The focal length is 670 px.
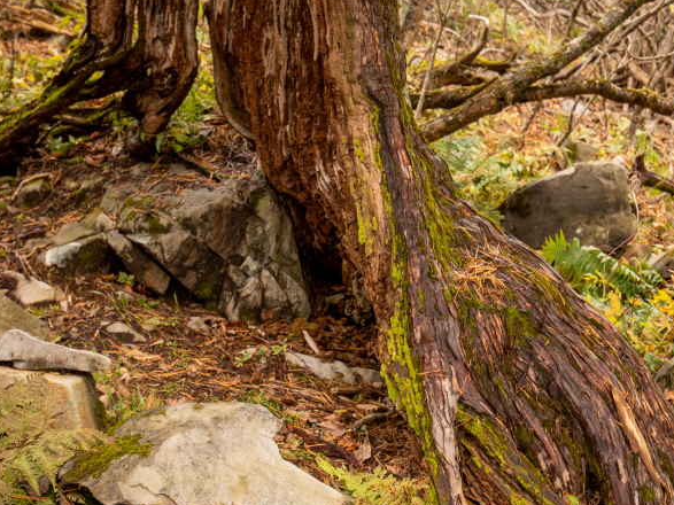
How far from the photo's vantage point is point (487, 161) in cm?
636

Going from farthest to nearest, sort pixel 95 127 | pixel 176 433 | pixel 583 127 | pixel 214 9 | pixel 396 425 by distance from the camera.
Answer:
pixel 583 127 → pixel 95 127 → pixel 214 9 → pixel 396 425 → pixel 176 433

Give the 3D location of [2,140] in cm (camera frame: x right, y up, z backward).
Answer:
(-246, 84, -546)

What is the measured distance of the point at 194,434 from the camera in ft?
9.76

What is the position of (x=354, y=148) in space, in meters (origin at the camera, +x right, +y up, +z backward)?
(0.11, 0.60, -3.89)

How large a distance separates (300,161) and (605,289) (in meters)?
2.66

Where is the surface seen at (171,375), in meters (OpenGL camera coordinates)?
(-0.89, -0.68, -3.85)

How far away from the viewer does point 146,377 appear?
12.4 ft

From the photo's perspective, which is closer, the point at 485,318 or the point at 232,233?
the point at 485,318

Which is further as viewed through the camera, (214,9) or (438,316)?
(214,9)

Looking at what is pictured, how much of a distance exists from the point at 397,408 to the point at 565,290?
1.28 m

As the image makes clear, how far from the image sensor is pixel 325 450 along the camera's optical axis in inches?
136

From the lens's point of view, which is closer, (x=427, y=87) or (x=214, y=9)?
(x=214, y=9)

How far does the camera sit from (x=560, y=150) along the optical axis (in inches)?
291

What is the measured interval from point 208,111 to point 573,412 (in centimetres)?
386

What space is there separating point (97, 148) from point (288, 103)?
2102 millimetres

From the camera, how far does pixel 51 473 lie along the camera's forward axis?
2.56 metres

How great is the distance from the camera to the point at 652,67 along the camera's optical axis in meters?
8.73

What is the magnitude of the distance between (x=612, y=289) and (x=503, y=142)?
2898 mm

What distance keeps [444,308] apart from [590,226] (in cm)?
287

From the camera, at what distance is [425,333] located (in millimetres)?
3408

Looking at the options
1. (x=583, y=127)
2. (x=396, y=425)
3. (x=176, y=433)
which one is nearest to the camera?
(x=176, y=433)

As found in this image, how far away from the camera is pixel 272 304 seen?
463cm
